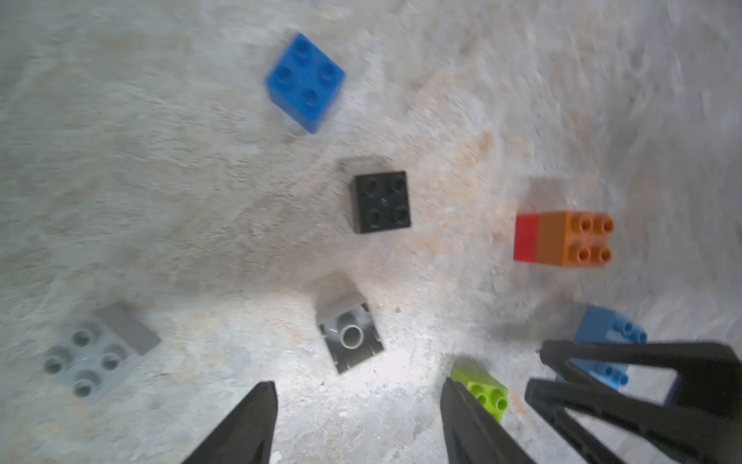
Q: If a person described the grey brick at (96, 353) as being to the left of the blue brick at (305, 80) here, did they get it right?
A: Yes.
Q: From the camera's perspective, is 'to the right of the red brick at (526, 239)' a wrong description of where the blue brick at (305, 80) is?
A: Yes.
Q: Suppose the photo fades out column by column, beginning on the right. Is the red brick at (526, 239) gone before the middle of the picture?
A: Yes.
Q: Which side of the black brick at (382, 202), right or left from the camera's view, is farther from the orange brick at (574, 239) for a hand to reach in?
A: Left.
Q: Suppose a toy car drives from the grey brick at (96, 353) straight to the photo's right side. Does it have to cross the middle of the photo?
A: Yes.
